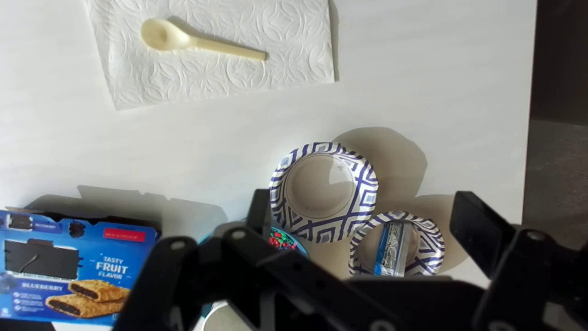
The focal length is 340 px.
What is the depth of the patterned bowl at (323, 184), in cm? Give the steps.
Actual size ≈ 14.4 cm
Edge pixels: (323, 142), (323, 242)
Apparent size = 242 - 142 = 100 px
Distance = focal length · actual size / apparent size = 340 · 14.4 / 100 = 49.0 cm
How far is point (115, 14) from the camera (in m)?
0.394
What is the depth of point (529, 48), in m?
0.456
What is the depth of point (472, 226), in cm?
14.0
